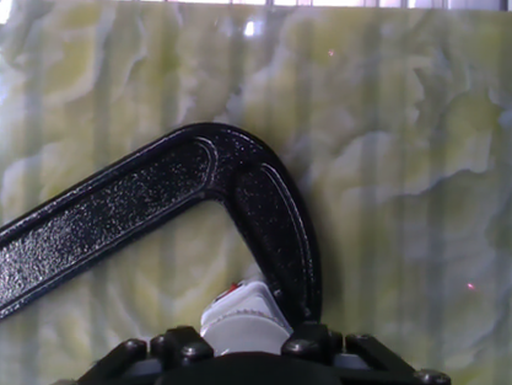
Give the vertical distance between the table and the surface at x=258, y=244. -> ~1.6cm
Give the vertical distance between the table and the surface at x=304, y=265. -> ~1.6cm
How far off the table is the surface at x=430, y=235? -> ~0.0cm
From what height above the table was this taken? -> ~32.9cm
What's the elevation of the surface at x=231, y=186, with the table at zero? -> ~1.6cm
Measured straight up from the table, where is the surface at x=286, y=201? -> ~1.6cm
